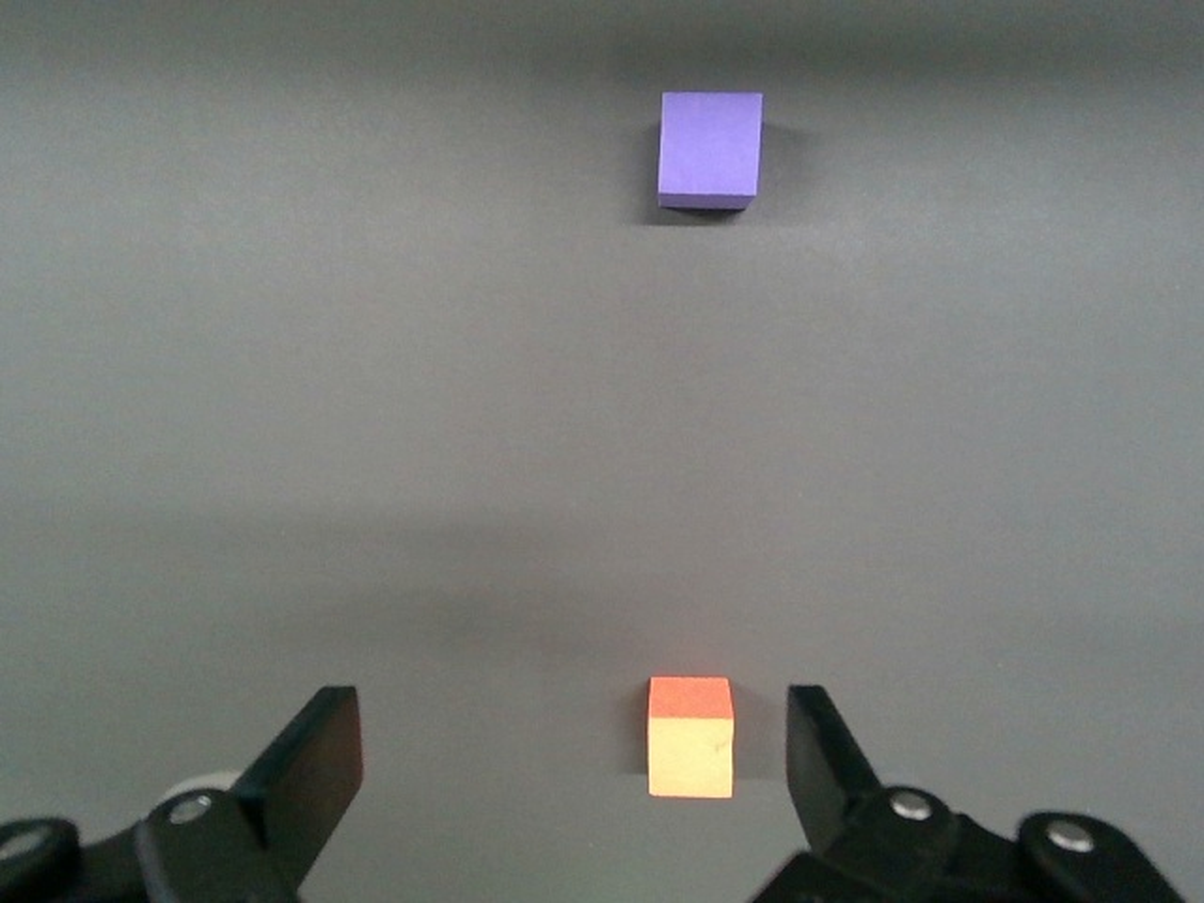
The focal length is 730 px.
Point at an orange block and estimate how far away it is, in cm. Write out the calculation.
Position in the image: (691, 719)
Edge pixels: (690, 678), (690, 796)
Apparent size = 796 - 678 = 118 px
True size: about 8.4 cm
Distance = focal length * true size / apparent size = 730 * 8.4 / 118 = 52.0 cm
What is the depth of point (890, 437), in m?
0.529
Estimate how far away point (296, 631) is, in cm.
59.5
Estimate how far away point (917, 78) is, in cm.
48.7
